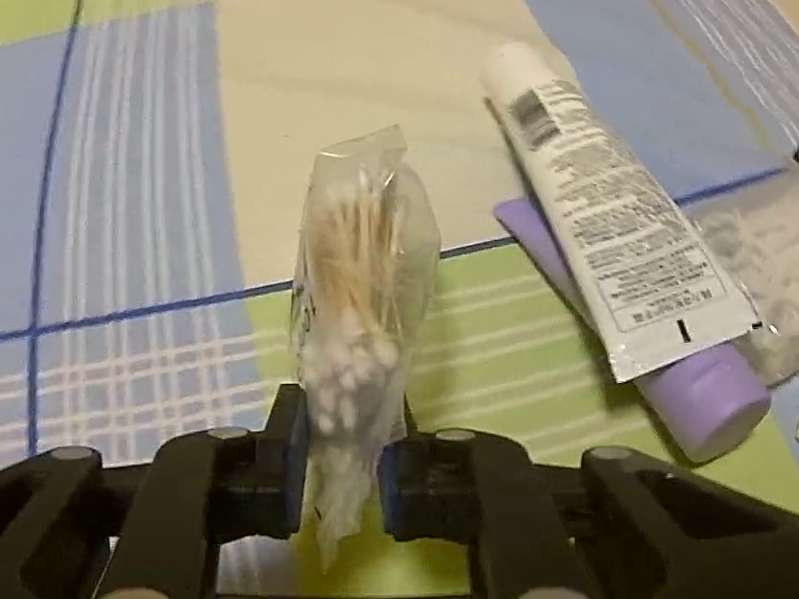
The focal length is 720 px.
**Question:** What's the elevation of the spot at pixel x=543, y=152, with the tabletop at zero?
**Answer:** around 2.4 cm

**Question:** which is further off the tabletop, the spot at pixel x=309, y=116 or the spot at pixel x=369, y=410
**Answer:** the spot at pixel x=369, y=410

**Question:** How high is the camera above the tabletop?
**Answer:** around 18.8 cm

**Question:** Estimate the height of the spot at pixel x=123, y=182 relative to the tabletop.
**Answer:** around 0.0 cm

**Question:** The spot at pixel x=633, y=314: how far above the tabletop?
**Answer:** around 2.9 cm

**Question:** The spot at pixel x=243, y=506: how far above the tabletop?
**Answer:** around 8.6 cm

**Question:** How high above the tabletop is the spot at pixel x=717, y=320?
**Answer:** around 3.1 cm

